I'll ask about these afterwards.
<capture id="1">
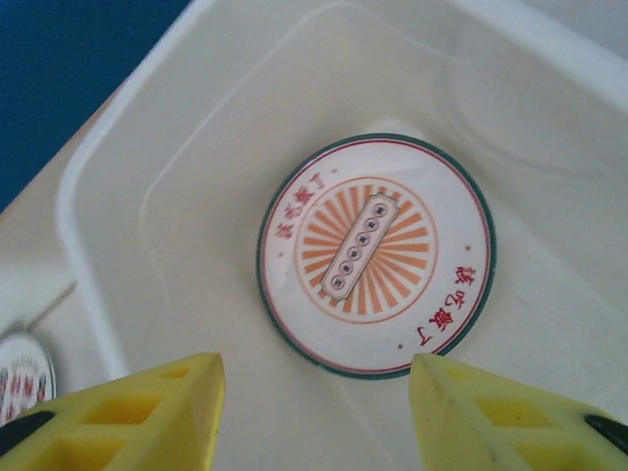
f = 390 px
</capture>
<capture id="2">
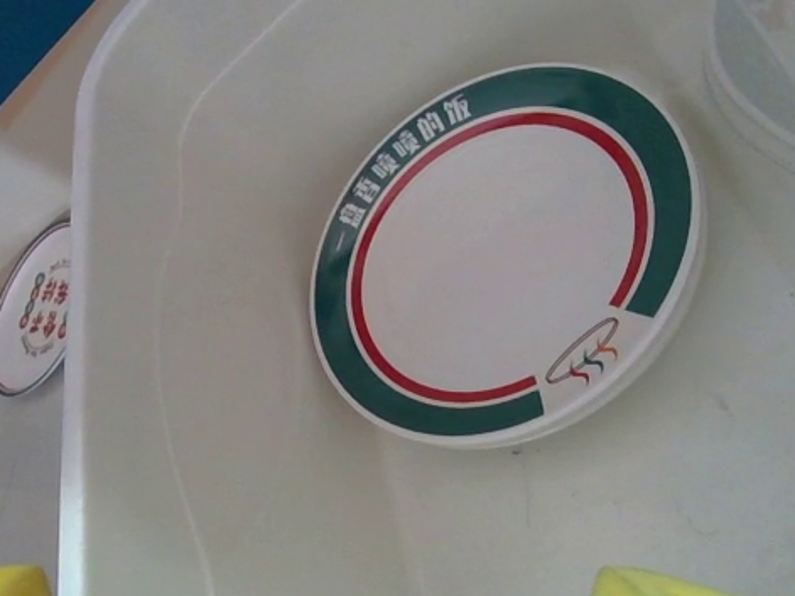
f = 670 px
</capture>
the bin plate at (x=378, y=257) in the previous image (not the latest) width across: 19.0 cm
